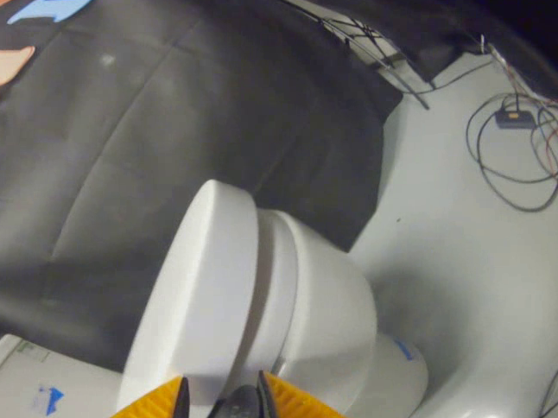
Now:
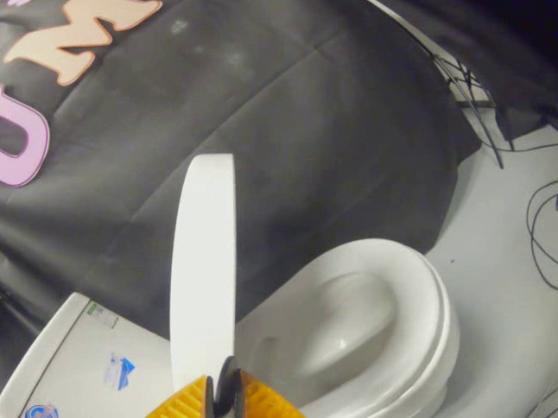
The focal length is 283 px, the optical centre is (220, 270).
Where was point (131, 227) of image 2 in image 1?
[55, 267]
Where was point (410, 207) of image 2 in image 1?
[332, 178]
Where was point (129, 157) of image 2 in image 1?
[34, 201]
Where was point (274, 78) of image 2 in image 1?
[139, 90]
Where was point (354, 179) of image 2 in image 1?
[251, 164]
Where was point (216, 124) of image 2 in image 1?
[99, 150]
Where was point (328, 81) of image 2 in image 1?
[193, 75]
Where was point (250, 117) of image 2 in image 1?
[125, 134]
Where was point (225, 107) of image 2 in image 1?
[101, 131]
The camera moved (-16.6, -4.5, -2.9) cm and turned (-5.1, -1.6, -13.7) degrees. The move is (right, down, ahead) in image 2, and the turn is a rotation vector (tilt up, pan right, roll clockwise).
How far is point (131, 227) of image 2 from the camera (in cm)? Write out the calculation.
Match in image 1: (55, 267)
Lens distortion: too large to triangulate
Depth ≈ 68.3 cm
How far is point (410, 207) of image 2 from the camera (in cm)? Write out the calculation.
Match in image 1: (332, 178)
Lens distortion: too large to triangulate
Depth ≈ 61.4 cm
